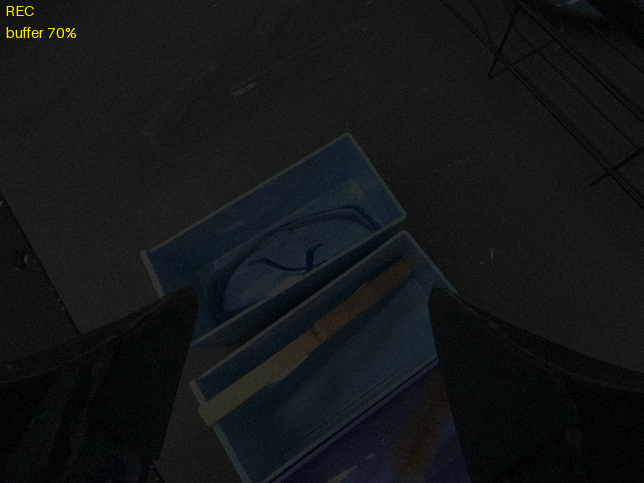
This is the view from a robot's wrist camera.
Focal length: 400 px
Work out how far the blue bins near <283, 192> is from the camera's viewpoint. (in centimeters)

29.7cm

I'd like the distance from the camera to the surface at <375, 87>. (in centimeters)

36.4cm

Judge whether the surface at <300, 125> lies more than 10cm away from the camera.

Yep

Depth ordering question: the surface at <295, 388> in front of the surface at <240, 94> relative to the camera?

Yep

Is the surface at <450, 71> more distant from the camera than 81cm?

Nope

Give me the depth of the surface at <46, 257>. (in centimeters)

36.1cm

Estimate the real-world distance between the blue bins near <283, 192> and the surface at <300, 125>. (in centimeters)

9.8cm

